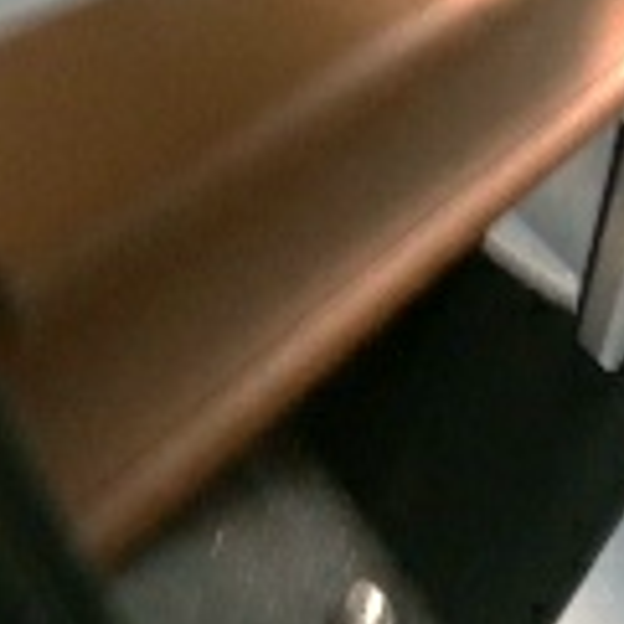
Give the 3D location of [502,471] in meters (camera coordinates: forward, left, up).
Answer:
(0.149, -0.036, -0.023)

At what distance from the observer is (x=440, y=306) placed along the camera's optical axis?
156 millimetres

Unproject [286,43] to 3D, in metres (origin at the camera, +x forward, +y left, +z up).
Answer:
(0.097, 0.003, 0.024)

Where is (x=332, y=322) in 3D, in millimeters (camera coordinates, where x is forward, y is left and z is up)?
(129, -3, -1)

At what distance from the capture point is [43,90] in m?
0.088

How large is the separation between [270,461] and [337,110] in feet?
0.249

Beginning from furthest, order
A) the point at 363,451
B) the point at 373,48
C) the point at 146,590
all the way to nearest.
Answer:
1. the point at 363,451
2. the point at 146,590
3. the point at 373,48

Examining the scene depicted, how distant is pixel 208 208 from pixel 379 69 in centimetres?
2.6

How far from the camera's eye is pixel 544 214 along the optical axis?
22.45 inches

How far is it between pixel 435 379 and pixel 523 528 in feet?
0.088

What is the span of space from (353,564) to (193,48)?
86mm

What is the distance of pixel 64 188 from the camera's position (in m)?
0.082

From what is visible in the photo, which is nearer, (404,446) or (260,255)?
(260,255)

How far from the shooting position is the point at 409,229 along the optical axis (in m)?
0.135

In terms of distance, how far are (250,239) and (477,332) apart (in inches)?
2.34

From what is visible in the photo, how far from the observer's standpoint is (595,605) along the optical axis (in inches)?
8.73

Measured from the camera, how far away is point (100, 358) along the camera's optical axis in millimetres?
104

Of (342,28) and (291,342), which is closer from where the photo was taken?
(342,28)

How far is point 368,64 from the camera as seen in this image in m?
0.099

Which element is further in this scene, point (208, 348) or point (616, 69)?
point (616, 69)

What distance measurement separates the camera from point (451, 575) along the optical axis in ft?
0.510

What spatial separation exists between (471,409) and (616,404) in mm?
27

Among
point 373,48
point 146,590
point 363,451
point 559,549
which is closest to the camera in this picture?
point 373,48
